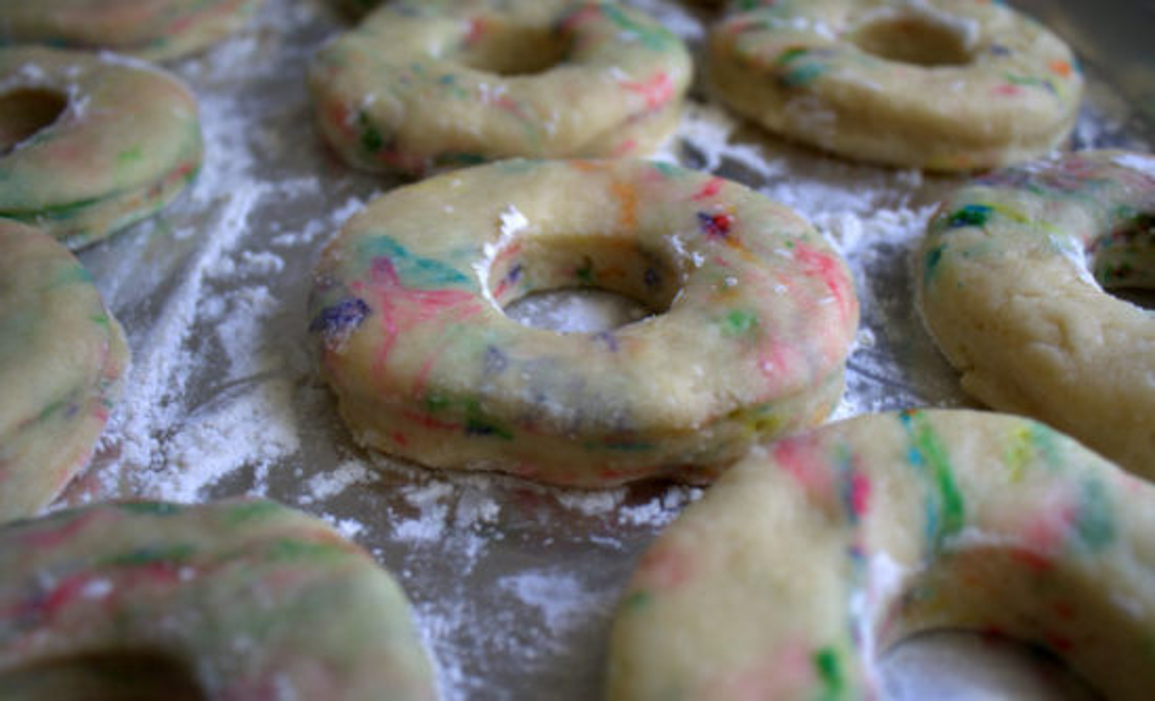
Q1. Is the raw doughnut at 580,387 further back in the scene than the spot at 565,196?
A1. No

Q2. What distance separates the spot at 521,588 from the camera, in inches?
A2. 7.9 in

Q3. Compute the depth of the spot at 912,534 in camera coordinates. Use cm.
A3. 18.5 cm

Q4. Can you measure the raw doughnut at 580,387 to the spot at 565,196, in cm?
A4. 4.4 cm

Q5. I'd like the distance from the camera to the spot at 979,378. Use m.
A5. 0.222 m

